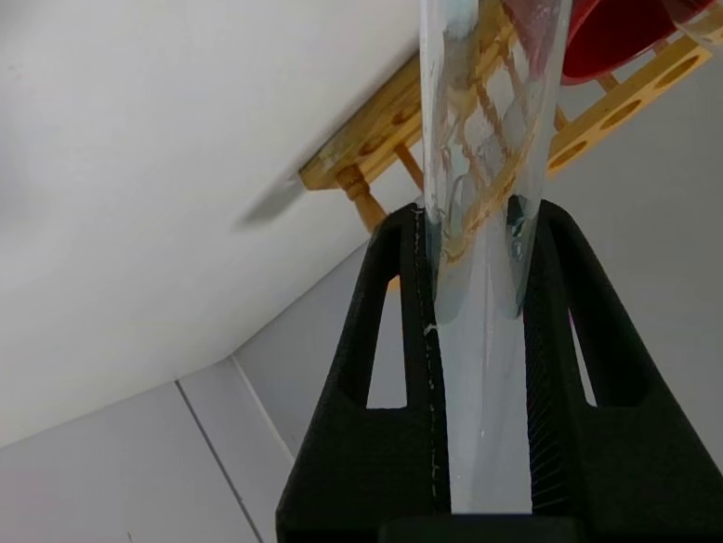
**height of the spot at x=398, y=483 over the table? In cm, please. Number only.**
14.4

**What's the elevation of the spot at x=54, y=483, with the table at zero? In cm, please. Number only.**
4.7

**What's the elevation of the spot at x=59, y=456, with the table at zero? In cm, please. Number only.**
2.6

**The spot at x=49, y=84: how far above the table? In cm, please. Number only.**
0.0

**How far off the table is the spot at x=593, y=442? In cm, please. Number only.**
15.4

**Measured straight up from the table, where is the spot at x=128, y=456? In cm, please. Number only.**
5.4

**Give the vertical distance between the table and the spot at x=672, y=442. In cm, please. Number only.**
16.0

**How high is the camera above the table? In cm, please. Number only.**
13.2

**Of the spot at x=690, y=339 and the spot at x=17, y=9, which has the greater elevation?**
spot at x=690, y=339

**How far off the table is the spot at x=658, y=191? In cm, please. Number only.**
12.2

